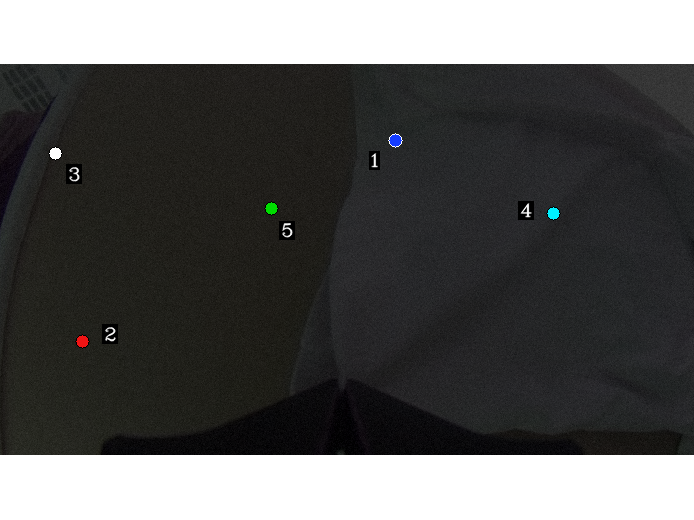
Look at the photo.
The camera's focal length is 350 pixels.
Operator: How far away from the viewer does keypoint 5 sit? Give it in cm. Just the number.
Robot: 23
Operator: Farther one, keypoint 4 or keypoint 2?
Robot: keypoint 4
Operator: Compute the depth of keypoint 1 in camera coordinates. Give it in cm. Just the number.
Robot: 24
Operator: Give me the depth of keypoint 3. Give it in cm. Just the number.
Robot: 22
